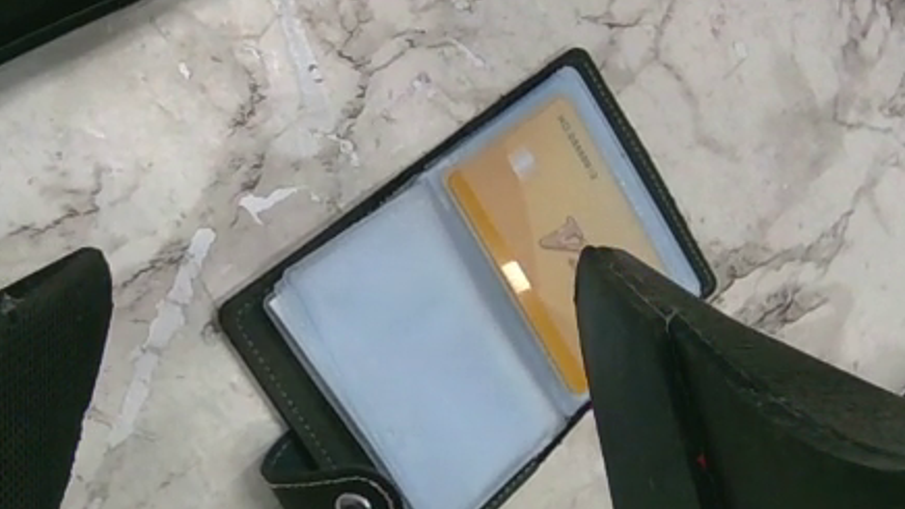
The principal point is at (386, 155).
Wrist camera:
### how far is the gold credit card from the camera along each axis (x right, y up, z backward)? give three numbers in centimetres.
(5.1, -1.4, -29.7)

